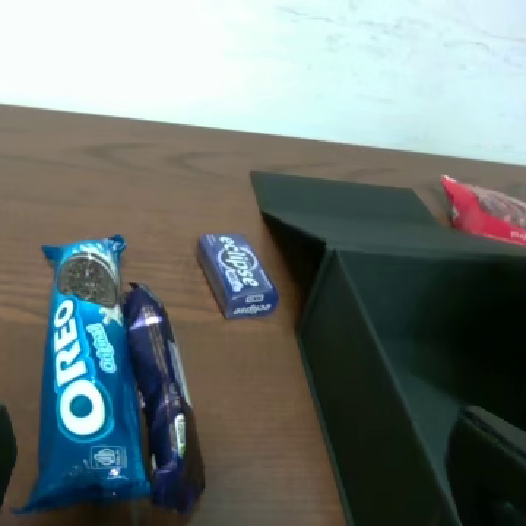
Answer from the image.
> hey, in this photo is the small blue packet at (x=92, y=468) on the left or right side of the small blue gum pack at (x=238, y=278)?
left
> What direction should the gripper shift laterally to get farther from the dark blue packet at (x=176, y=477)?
right
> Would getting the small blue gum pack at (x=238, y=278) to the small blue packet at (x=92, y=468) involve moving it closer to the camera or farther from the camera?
closer
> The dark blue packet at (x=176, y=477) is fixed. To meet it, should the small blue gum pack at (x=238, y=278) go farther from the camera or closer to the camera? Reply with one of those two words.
closer
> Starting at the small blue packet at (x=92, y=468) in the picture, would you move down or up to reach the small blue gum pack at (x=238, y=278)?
up
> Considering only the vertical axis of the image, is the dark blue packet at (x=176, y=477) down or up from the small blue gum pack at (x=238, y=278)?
down
